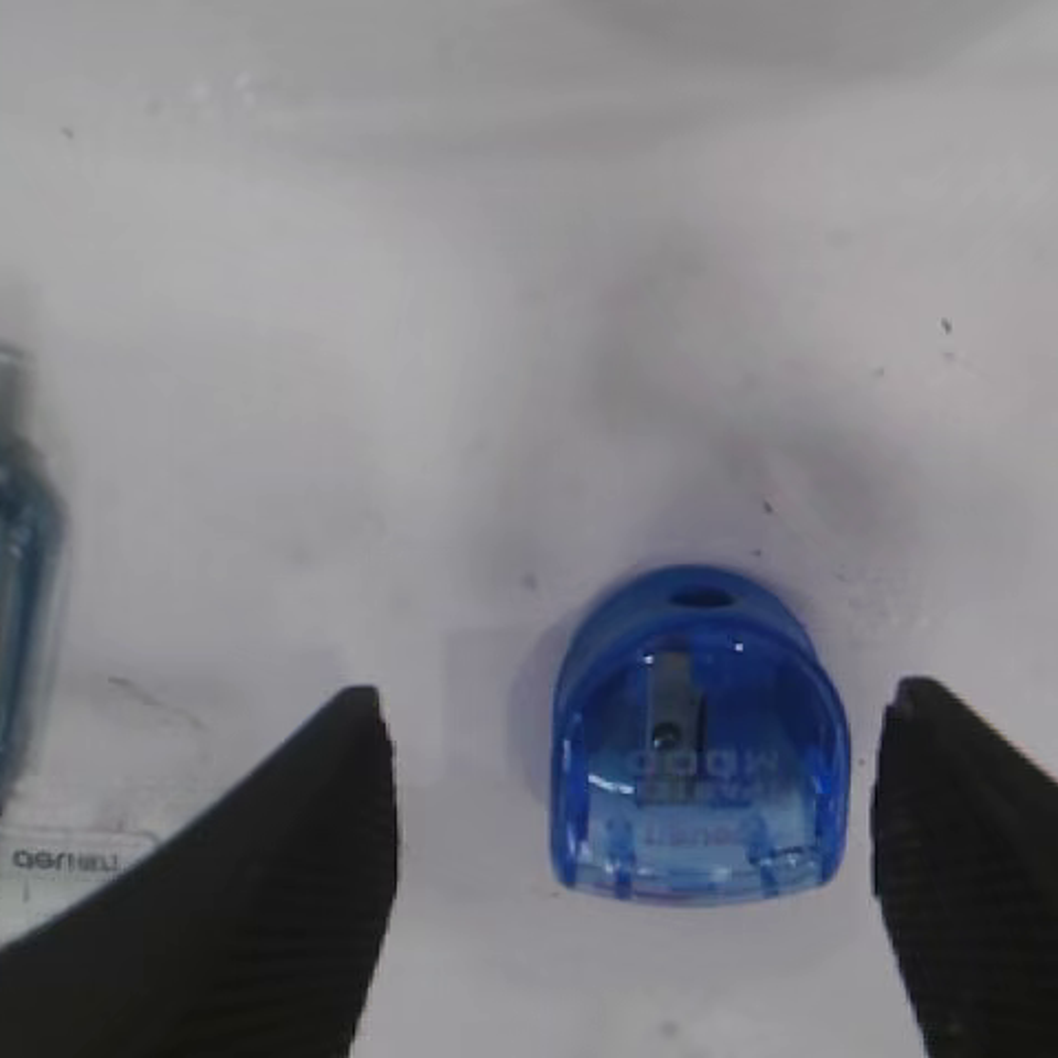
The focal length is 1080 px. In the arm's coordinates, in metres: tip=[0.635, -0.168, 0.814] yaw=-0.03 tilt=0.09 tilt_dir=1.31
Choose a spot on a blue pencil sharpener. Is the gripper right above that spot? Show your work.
Blue pencil sharpener: at (697, 781)
Spot straight below the gripper: (629, 697)
Gap right in the picture ≈ 0.008 m
Gap up in the picture ≈ -0.010 m
Picture right, in the arm's axes = (cos(yaw), sin(yaw)) = (cos(-0.03), sin(-0.03)) = (1.000, -0.030)
Picture up, in the arm's axes = (-sin(yaw), cos(yaw)) = (0.030, 1.000)
Move = gap right × picture right + gap up × picture up = 0.008 × (1.000, -0.030) + (-0.010) × (0.030, 1.000) = (0.008, -0.010) m
New position = tip + move = (0.635, -0.168) + (0.008, -0.010) = (0.643, -0.178) m
Length of the move = √(0.008² + (-0.010)²) = 0.013 m
Lined up (within 0.02 m)? 0.013 < 0.02, so yes
